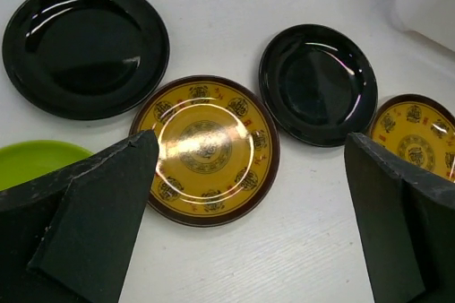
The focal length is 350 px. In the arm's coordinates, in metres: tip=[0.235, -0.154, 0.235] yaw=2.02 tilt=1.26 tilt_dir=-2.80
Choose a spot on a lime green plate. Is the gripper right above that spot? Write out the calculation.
Lime green plate: at (14, 164)
Going straight down, the gripper lands at: (187, 191)
Gap right in the picture ~ -0.152 m
Gap up in the picture ~ 0.017 m
Picture right, in the arm's axes = (cos(yaw), sin(yaw)) = (cos(2.02), sin(2.02)) = (-0.434, 0.901)
Picture up, in the arm's axes = (-sin(yaw), cos(yaw)) = (-0.901, -0.434)
Move = gap right * picture right + gap up * picture up = -0.152 * (-0.434, 0.901) + 0.017 * (-0.901, -0.434) = (0.051, -0.144) m
New position = tip + move = (0.235, -0.154) + (0.051, -0.144) = (0.286, -0.298) m
Distance to move = sqrt(0.051**2 + (-0.144)**2) = 0.153 m
Lined up (within 0.02 m)? 0.153 >= 0.02, so no
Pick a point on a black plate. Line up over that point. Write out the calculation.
Black plate: at (86, 43)
Going straight down, the gripper lands at: (187, 191)
Gap right in the picture ~ -0.114 m
Gap up in the picture ~ 0.141 m
Picture right, in the arm's axes = (cos(yaw), sin(yaw)) = (cos(2.02), sin(2.02)) = (-0.434, 0.901)
Picture up, in the arm's axes = (-sin(yaw), cos(yaw)) = (-0.901, -0.434)
Move = gap right * picture right + gap up * picture up = -0.114 * (-0.434, 0.901) + 0.141 * (-0.901, -0.434) = (-0.078, -0.164) m
New position = tip + move = (0.235, -0.154) + (-0.078, -0.164) = (0.157, -0.318) m
Distance to move = sqrt((-0.078)**2 + (-0.164)**2) = 0.182 m
Lined up already (within 0.02 m)? 0.182 >= 0.02, so no
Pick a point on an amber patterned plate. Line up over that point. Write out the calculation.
Amber patterned plate: at (216, 132)
Going straight down, the gripper lands at: (187, 191)
Gap right in the picture ~ 0.024 m
Gap up in the picture ~ 0.062 m
Picture right, in the arm's axes = (cos(yaw), sin(yaw)) = (cos(2.02), sin(2.02)) = (-0.434, 0.901)
Picture up, in the arm's axes = (-sin(yaw), cos(yaw)) = (-0.901, -0.434)
Move = gap right * picture right + gap up * picture up = 0.024 * (-0.434, 0.901) + 0.062 * (-0.901, -0.434) = (-0.066, -0.005) m
New position = tip + move = (0.235, -0.154) + (-0.066, -0.005) = (0.169, -0.159) m
Distance to move = sqrt((-0.066)**2 + (-0.005)**2) = 0.066 m
Lined up already (within 0.02 m)? 0.066 >= 0.02, so no
